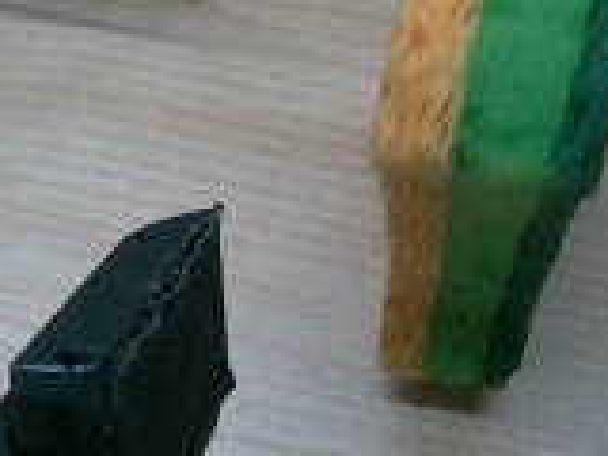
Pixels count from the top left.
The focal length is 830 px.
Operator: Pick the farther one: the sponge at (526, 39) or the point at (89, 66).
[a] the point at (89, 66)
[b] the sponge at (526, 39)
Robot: [a] the point at (89, 66)
